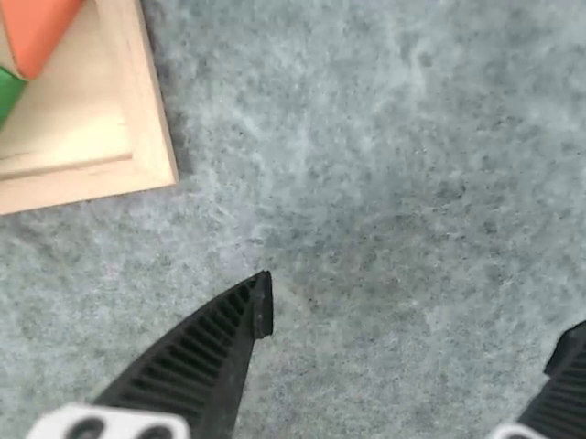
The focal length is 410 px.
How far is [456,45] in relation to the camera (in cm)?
13.7

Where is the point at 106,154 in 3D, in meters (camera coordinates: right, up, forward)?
(-0.057, 0.019, 0.131)

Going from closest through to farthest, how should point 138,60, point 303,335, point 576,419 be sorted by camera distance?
point 576,419 < point 138,60 < point 303,335

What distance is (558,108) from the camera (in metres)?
0.144

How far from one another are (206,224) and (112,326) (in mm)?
48

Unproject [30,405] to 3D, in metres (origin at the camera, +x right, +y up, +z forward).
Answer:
(-0.091, -0.067, 0.146)

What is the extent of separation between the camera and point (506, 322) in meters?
0.156

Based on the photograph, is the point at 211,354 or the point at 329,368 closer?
the point at 211,354

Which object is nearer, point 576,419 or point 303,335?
point 576,419

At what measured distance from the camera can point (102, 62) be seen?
127mm

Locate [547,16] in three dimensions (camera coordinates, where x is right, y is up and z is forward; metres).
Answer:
(0.086, 0.066, 0.138)

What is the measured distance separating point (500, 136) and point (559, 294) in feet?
0.212

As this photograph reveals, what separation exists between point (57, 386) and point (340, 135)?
0.131m

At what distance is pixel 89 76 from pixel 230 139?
46 mm

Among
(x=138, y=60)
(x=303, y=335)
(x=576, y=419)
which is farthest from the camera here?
(x=303, y=335)

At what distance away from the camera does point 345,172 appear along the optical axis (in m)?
0.141

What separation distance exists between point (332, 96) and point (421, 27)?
36 mm

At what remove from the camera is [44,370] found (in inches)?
5.68

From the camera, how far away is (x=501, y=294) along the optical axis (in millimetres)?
154

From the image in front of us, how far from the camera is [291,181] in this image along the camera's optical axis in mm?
140

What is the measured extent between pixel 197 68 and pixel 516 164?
11.3cm

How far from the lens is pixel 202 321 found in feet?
0.334
